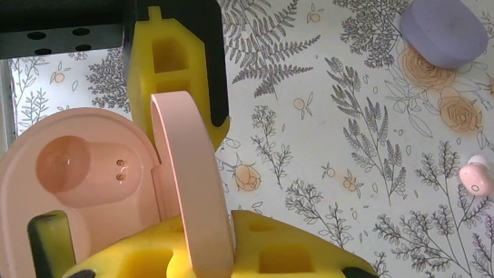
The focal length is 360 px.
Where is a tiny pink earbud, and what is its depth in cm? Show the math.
Location: (474, 174)
Endpoints: (470, 159), (482, 196)
Apparent size = √((482 − 470)² + (196 − 159)²) = 39 px
Actual size ≈ 2.4 cm
Depth = focal length × actual size / apparent size = 360 × 2.4 / 39 = 22.2 cm
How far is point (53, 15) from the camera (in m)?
0.125
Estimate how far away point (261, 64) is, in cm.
26.9
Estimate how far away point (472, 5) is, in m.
0.282
